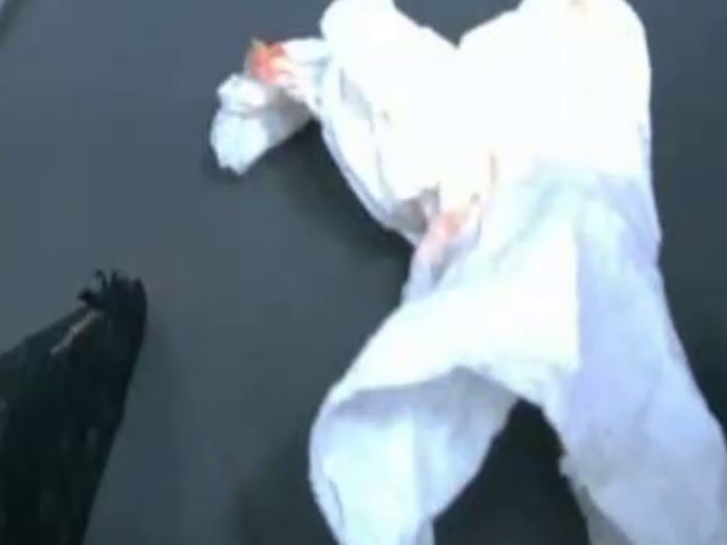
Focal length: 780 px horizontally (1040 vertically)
Question: What distance separates the crumpled tissue at <523, 329> from pixel <418, 393> in inches?
Answer: My estimate is 0.5 inches.

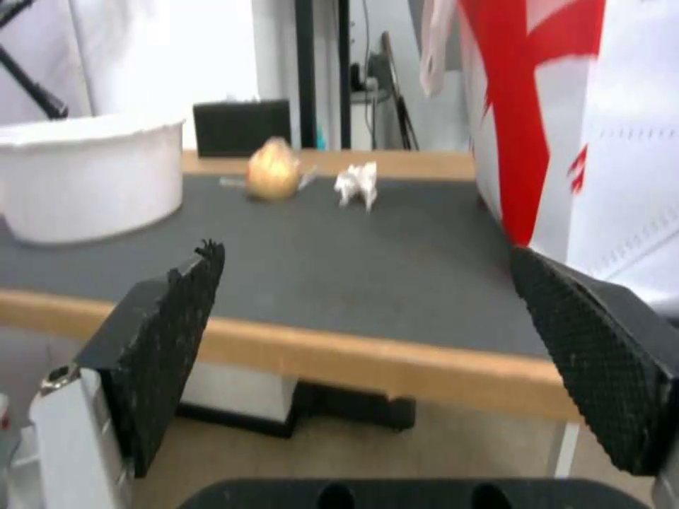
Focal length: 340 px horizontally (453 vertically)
Question: What distance separates the bag at <573, 119> from pixel <664, 293> in inches?
Answer: My estimate is 4.1 inches.

